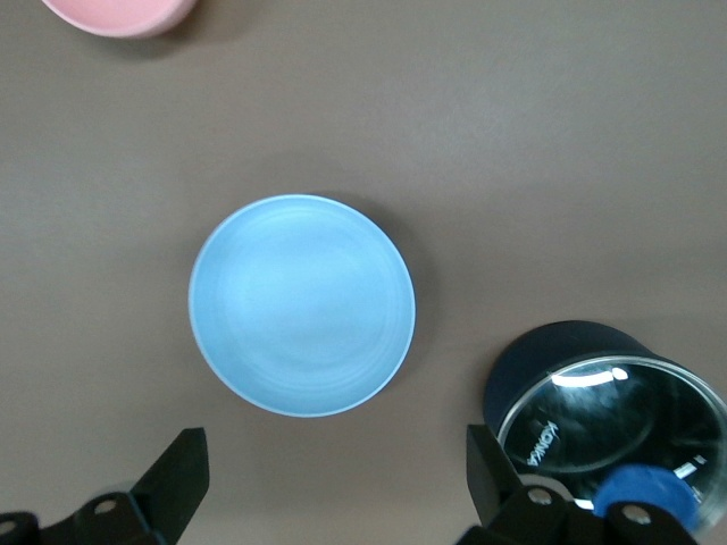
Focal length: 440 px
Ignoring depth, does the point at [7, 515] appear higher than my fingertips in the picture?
no
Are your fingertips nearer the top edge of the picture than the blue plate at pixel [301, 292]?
no
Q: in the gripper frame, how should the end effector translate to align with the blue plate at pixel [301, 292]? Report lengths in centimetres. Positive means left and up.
(4.6, 1.5)
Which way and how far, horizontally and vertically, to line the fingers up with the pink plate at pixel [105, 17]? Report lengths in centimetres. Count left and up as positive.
(19.2, 23.9)
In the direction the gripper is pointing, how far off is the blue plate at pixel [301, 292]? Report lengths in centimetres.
24.3
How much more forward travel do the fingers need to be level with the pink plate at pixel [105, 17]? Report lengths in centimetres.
20.9
